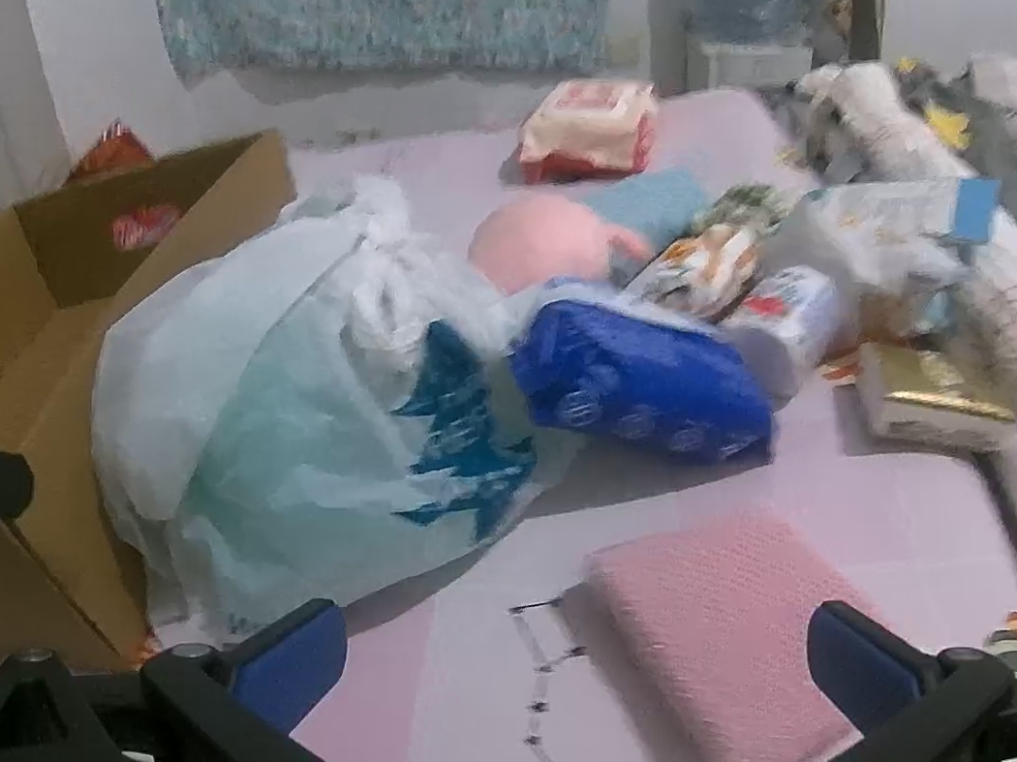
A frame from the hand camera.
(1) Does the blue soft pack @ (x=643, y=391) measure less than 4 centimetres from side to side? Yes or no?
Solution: No
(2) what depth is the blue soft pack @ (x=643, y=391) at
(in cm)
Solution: 30.6 centimetres
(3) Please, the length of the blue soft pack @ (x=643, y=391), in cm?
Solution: 12.4 centimetres
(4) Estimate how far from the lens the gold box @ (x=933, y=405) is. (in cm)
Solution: 33.0 centimetres
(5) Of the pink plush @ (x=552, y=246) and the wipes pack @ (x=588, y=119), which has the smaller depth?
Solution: The pink plush
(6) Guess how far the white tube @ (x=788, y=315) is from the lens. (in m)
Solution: 0.362 metres
